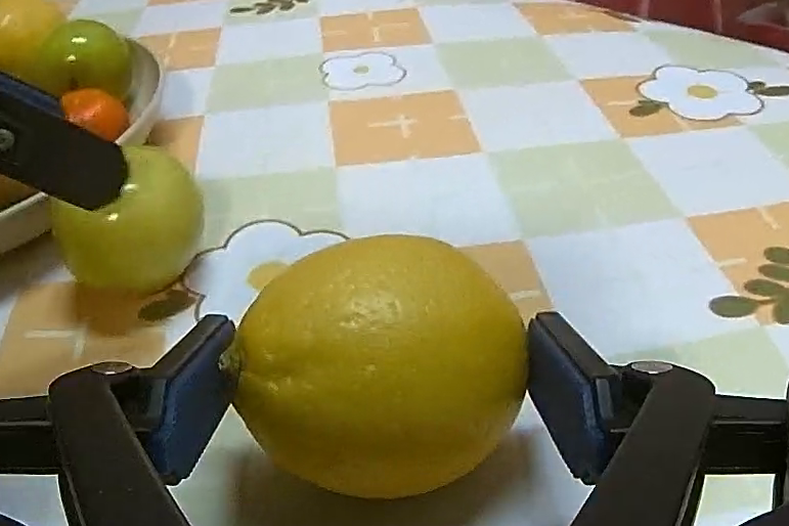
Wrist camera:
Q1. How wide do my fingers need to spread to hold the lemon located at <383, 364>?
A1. approximately 4.9 centimetres

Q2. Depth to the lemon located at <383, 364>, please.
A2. approximately 11.4 centimetres

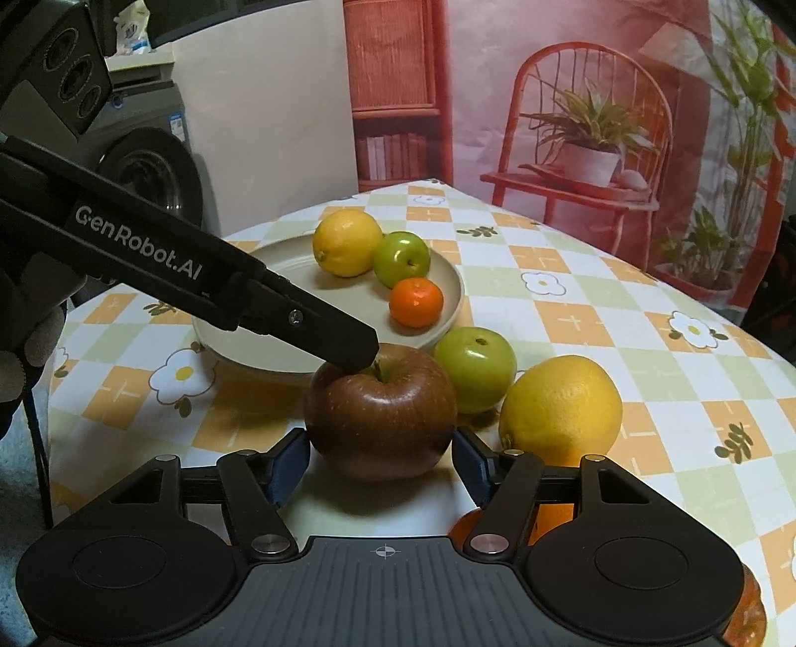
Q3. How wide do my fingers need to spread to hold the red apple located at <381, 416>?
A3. approximately 5.5 centimetres

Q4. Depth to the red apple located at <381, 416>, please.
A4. approximately 12.0 centimetres

